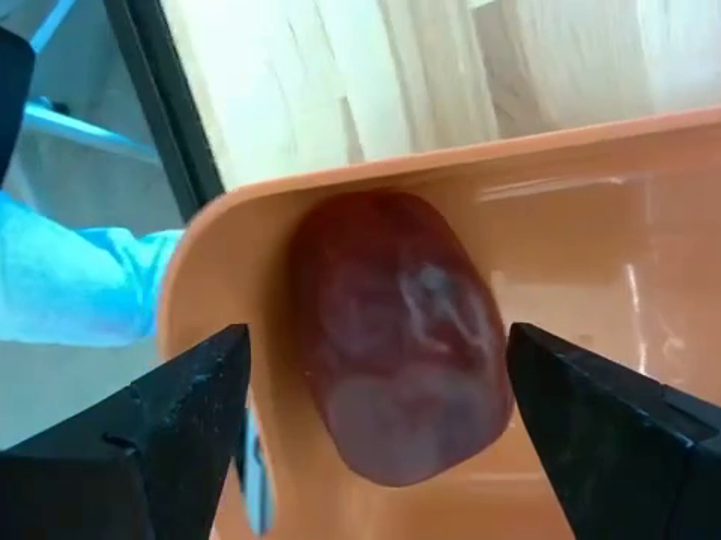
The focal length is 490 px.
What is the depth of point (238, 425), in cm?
9.6
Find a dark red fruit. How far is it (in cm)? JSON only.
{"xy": [401, 353], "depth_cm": 11.9}
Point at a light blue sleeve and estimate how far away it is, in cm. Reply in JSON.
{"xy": [2, 239], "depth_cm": 59.4}
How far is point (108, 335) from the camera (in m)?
0.725
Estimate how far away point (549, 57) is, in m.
0.146
